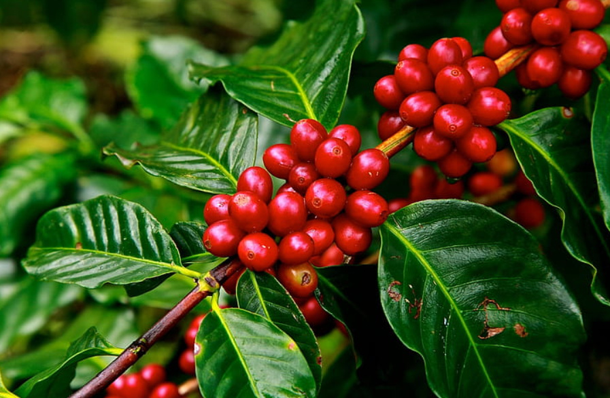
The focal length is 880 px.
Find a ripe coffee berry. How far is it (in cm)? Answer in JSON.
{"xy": [307, 138], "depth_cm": 30.2}
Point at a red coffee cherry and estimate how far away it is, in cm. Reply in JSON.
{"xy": [584, 49], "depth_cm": 31.8}
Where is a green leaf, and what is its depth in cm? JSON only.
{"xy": [102, 244], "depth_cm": 31.7}
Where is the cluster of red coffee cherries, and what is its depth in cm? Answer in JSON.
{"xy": [300, 207], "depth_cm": 29.4}
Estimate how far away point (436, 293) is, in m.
0.296
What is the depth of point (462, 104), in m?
0.307
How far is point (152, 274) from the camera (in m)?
0.297
